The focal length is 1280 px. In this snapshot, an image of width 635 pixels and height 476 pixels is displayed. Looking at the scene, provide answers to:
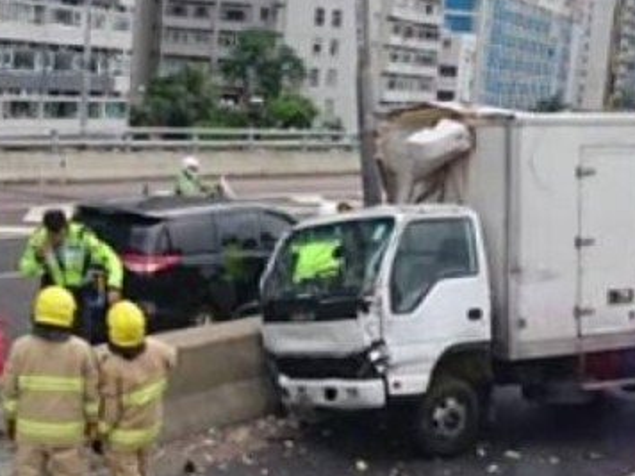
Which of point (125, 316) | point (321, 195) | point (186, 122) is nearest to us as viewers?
point (125, 316)

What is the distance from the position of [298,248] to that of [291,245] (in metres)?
0.13

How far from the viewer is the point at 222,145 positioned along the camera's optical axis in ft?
126

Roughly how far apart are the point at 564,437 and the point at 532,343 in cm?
115

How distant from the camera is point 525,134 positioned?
33.7ft

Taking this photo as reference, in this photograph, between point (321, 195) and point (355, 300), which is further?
point (321, 195)

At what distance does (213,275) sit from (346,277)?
12.7 feet

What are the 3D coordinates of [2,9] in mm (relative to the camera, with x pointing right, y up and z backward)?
(-18368, 13321, -74581)

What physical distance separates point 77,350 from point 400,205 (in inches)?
162

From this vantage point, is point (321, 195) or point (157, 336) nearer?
point (157, 336)

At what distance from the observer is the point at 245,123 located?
76.8 meters

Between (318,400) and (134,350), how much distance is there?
2.54 metres

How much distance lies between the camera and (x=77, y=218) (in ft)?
43.8

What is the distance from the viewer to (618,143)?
35.4 feet

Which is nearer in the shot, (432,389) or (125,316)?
(125,316)

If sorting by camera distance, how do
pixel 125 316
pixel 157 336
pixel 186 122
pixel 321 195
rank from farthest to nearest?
pixel 186 122
pixel 321 195
pixel 157 336
pixel 125 316

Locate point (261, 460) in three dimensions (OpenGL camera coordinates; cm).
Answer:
(-43, -171, -979)

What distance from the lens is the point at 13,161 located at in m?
30.8

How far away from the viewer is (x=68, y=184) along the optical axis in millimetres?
31945

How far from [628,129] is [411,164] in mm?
1844

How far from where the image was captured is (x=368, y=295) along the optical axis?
9.64 meters

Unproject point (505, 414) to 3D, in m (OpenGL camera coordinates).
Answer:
(1.73, -1.62, -11.81)

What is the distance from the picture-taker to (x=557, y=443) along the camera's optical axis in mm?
10841
